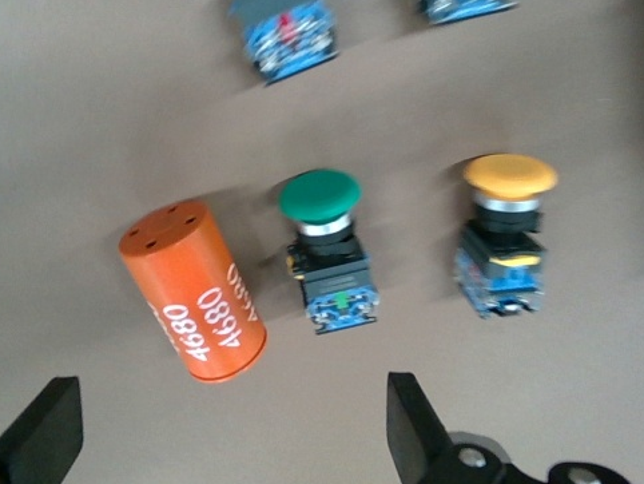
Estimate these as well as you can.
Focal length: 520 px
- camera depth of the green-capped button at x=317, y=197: 0.24 metres
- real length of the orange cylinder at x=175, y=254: 0.09 metres
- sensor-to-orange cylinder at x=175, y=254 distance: 0.22 metres
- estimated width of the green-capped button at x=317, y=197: 0.04 metres
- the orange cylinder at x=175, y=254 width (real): 0.04 metres
